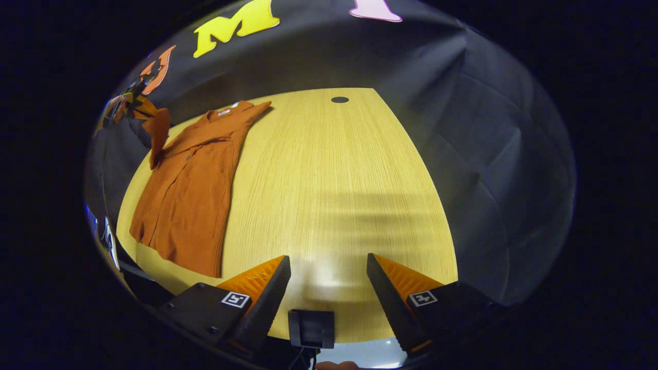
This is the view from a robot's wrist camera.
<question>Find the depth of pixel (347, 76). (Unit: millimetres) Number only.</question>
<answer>467</answer>
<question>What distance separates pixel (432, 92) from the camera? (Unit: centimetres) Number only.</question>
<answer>47.2</answer>
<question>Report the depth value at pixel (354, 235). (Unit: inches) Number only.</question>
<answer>8.4</answer>
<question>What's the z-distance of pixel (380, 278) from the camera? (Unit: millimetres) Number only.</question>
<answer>106</answer>
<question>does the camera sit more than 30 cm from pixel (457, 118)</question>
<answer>Yes.</answer>
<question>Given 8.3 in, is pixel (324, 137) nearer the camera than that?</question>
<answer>No.</answer>
